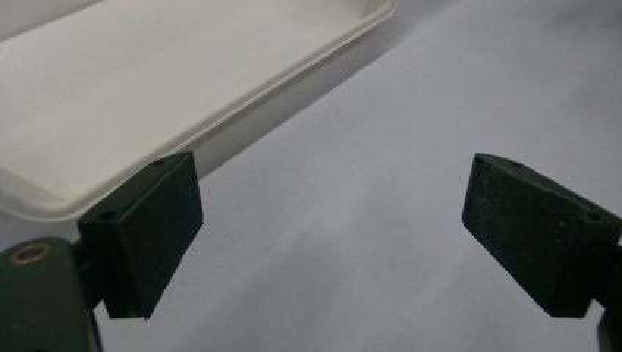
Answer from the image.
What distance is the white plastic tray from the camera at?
0.197 meters

